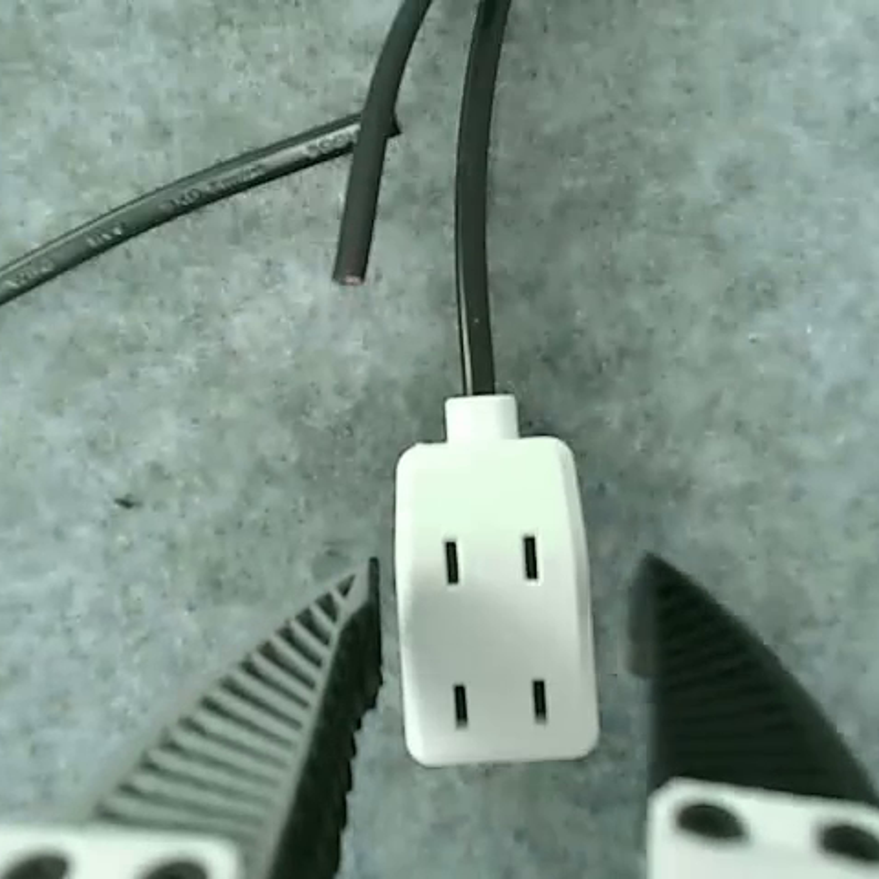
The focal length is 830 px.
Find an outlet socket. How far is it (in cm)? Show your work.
Position in the image: (493, 632)
Endpoints: (479, 396), (504, 761)
Span in pixels = sqrt((504 - 479)**2 + (761 - 396)**2) = 366 px
Actual span ~ 5.7 cm
Distance = focal length * actual span / span in pixels = 830 * 5.7 / 366 = 12.9 cm
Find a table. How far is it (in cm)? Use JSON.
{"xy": [837, 275], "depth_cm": 15.2}
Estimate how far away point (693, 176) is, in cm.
15.2
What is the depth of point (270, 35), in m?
0.150
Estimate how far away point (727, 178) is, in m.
0.152
